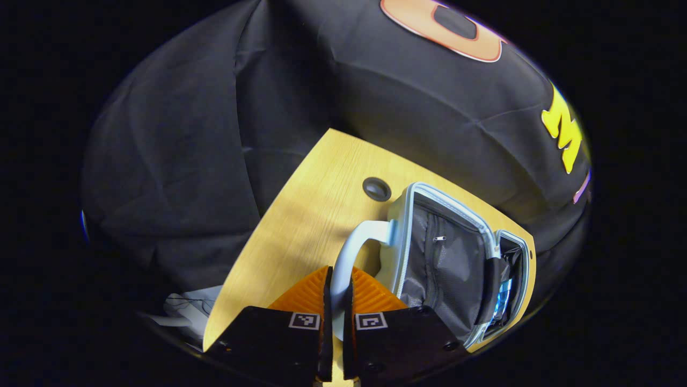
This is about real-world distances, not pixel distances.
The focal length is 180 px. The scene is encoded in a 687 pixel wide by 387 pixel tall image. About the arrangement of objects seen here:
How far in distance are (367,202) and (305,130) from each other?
25.6cm

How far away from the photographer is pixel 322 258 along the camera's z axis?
19.9 centimetres

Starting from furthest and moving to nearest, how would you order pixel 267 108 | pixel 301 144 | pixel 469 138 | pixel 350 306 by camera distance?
pixel 301 144 > pixel 267 108 > pixel 469 138 > pixel 350 306

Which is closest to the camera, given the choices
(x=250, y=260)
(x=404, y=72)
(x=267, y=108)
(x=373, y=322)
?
(x=373, y=322)

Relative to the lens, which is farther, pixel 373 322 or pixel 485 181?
pixel 485 181

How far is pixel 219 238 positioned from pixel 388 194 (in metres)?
0.577

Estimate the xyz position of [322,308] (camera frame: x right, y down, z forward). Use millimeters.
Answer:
(-11, 70, 76)

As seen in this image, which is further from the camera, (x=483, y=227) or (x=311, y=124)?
(x=311, y=124)

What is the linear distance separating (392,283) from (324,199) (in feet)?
0.530

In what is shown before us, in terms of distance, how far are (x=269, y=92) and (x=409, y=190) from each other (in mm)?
366

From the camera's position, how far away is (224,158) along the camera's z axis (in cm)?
35.4

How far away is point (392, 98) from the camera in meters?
0.271

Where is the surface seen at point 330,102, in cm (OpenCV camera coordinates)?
(-2.4, -22.5, 31.0)

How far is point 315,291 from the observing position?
3.73 inches

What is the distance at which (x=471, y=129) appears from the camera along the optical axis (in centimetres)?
26.0

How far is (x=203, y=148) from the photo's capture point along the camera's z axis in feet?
0.938

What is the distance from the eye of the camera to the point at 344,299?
0.098m

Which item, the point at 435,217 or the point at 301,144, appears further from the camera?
the point at 301,144

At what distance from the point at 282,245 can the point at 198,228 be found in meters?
0.455

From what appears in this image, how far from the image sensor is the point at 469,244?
223 mm

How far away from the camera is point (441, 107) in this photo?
0.252 m

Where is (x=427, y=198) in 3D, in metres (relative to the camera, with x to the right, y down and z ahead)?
(0.122, 0.003, 0.224)

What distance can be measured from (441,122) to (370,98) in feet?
0.511
